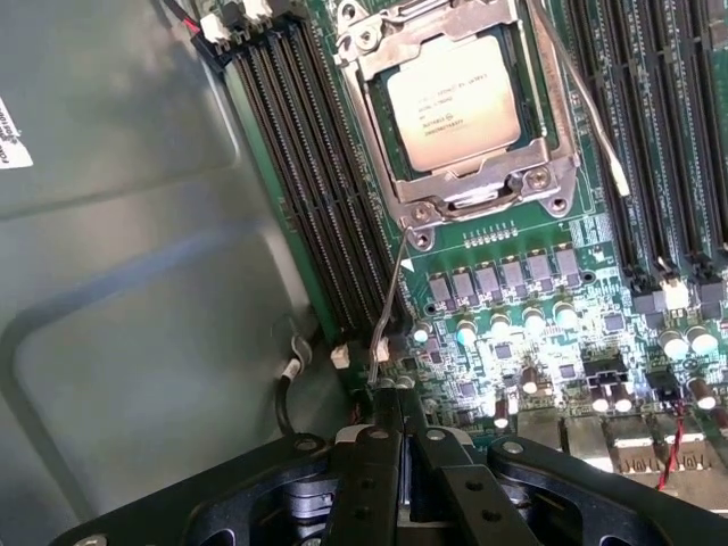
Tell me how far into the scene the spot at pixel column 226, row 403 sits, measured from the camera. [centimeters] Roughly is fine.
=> Seen from the camera, the spot at pixel column 226, row 403 lies at a depth of 16 centimeters.
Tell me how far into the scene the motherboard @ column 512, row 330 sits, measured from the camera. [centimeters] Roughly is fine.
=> Seen from the camera, the motherboard @ column 512, row 330 lies at a depth of 19 centimeters.
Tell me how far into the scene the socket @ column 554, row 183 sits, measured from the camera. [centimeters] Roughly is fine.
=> Seen from the camera, the socket @ column 554, row 183 lies at a depth of 17 centimeters.
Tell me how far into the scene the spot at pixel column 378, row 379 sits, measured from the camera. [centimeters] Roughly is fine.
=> Seen from the camera, the spot at pixel column 378, row 379 lies at a depth of 23 centimeters.
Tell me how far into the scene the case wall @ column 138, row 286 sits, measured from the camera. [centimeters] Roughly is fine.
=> Seen from the camera, the case wall @ column 138, row 286 lies at a depth of 14 centimeters.
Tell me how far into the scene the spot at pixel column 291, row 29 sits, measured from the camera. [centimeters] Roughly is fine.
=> Seen from the camera, the spot at pixel column 291, row 29 lies at a depth of 18 centimeters.
